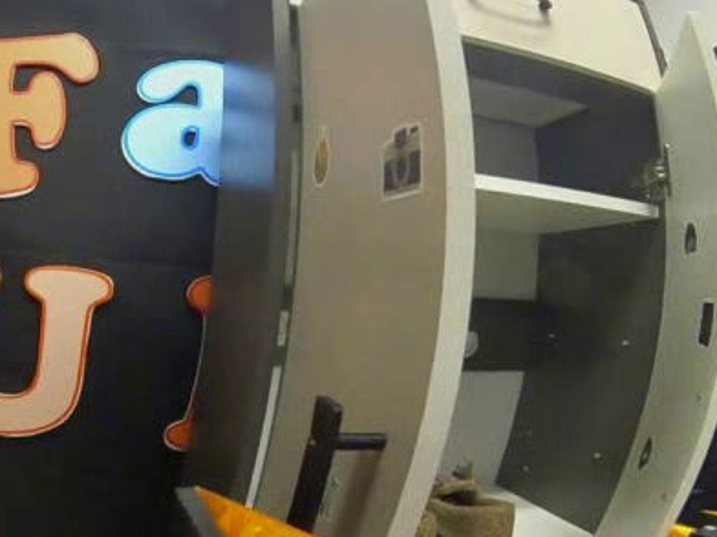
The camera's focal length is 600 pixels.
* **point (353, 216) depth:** 16.9in
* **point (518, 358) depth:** 38.4in
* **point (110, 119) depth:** 30.9in
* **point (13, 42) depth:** 28.7in
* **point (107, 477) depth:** 30.7in
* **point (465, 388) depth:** 36.5in
